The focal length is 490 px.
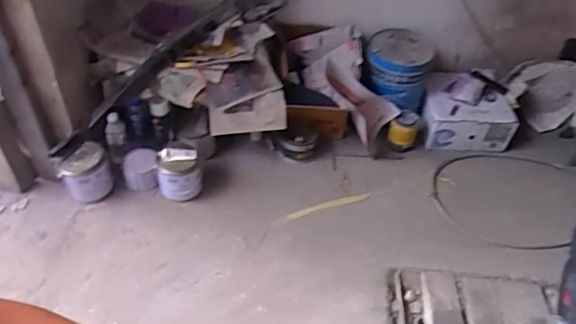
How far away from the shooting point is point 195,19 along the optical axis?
178.9cm

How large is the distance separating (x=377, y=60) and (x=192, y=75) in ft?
2.478

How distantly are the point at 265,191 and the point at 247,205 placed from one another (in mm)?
93

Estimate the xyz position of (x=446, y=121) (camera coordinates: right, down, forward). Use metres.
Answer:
(0.680, -0.175, 2.094)

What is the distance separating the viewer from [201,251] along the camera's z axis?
5.364 ft

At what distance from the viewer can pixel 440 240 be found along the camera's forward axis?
5.892 feet

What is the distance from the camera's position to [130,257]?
5.274ft

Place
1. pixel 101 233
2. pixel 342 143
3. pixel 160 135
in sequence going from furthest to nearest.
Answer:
1. pixel 342 143
2. pixel 160 135
3. pixel 101 233

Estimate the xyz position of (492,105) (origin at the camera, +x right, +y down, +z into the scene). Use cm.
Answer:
(90.8, -24.9, 217.1)

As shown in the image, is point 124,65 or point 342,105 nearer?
point 124,65

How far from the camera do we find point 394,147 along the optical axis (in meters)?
2.095

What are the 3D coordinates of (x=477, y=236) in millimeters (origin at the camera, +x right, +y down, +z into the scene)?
(730, 289, 1879)

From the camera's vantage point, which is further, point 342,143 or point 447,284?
point 342,143

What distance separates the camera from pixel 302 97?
6.313 feet

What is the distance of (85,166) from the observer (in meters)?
1.660

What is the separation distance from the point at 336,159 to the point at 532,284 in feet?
2.781

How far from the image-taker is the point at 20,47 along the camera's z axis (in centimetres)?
142.8

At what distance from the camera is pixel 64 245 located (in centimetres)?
164.1

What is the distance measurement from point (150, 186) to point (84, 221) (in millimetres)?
258

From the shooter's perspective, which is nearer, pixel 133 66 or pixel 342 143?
pixel 133 66

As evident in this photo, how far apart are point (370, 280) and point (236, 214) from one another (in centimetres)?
53.2

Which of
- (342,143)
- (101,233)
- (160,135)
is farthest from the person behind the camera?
(342,143)

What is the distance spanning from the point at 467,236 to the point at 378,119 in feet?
1.912
